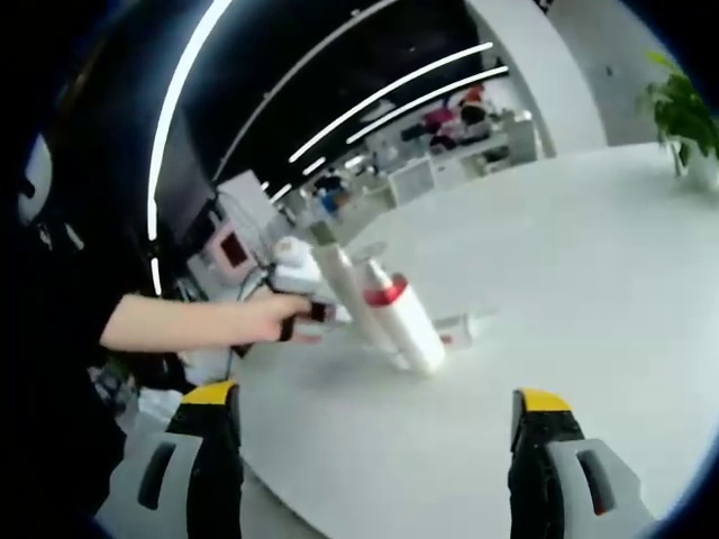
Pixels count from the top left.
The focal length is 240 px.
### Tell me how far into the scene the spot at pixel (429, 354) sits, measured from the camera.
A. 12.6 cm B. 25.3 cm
B. 25.3 cm

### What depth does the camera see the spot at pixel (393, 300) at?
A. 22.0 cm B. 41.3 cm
A. 22.0 cm

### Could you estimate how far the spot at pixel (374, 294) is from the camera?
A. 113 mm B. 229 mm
B. 229 mm

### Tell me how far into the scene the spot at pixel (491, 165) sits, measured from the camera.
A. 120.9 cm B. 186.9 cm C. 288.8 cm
B. 186.9 cm

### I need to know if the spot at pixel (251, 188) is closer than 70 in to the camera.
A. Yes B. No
B. No

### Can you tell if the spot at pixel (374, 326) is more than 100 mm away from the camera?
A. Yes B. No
A. Yes

